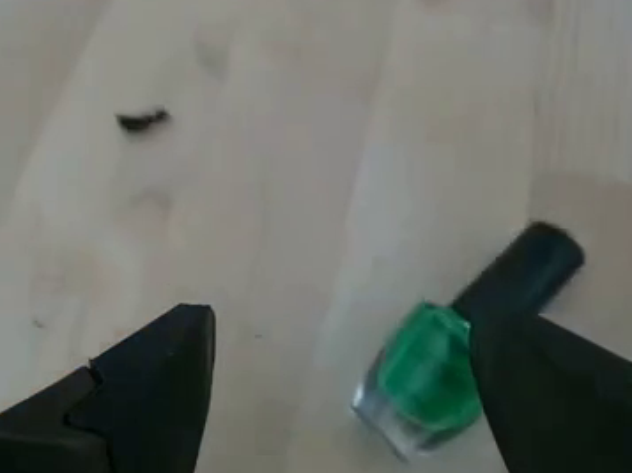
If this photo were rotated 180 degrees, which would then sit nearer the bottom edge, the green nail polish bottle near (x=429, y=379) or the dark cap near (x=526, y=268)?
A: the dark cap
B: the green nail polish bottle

A: the dark cap

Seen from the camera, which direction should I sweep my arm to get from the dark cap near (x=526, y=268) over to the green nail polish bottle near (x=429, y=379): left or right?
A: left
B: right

A: left

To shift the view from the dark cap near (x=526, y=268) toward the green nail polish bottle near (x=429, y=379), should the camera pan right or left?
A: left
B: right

A: left

